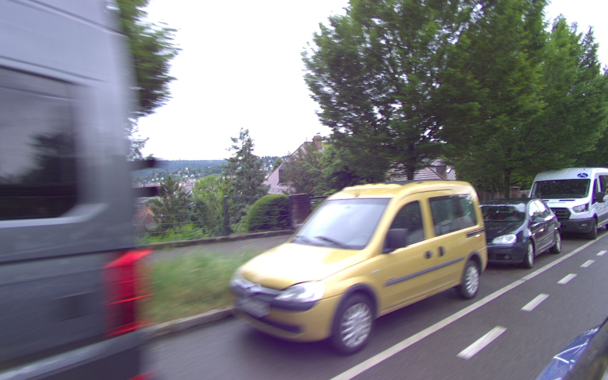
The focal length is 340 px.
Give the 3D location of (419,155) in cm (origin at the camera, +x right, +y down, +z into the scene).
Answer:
(289, -83, 863)

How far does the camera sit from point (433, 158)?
8.78m

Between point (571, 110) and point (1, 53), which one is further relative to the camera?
point (571, 110)

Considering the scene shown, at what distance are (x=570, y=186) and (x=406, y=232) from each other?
476 inches

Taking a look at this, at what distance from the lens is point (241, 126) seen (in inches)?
1171

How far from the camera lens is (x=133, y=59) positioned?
1.96 meters

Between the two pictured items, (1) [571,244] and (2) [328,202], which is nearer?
(2) [328,202]

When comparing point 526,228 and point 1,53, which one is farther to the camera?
point 526,228

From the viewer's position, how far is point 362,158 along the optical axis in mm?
9074

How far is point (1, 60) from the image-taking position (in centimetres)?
150

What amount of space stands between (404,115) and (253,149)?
75.7 ft

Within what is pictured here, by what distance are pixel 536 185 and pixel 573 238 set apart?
97.2 inches

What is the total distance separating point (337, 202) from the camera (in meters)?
5.13

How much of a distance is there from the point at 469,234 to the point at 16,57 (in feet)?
17.6

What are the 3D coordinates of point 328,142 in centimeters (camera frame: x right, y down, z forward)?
(67, -126, 930)

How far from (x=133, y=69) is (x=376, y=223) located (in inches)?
196

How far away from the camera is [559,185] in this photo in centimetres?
1419

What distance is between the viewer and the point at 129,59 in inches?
77.0

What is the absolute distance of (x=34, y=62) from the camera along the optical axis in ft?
5.24

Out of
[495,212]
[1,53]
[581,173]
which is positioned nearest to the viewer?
[1,53]

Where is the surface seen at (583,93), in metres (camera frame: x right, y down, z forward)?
(9.44, -3.14, 11.79)

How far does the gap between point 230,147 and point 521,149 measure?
21731 mm

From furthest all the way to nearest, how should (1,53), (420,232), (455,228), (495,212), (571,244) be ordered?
(571,244), (495,212), (455,228), (420,232), (1,53)
